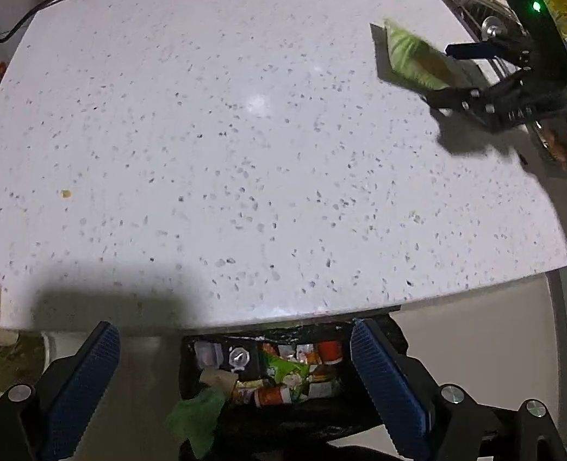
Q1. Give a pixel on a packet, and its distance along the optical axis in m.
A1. (408, 54), 0.261 m

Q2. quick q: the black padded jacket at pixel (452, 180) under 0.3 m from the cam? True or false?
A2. Not in view.

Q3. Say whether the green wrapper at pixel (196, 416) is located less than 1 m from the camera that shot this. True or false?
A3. True.

